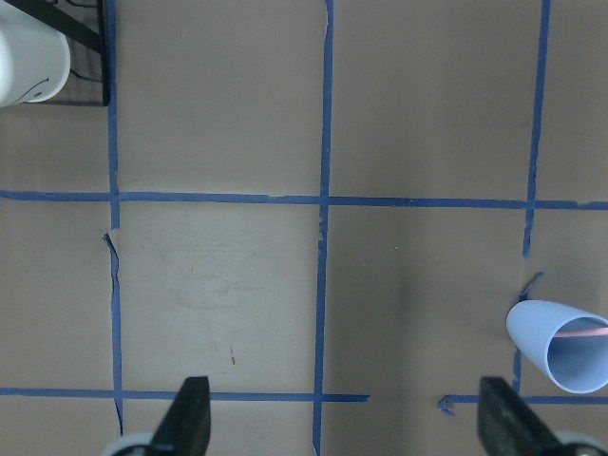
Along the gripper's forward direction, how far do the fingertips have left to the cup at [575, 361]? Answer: approximately 0.303 m
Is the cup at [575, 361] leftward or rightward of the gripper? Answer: right
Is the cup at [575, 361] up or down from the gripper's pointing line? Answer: down
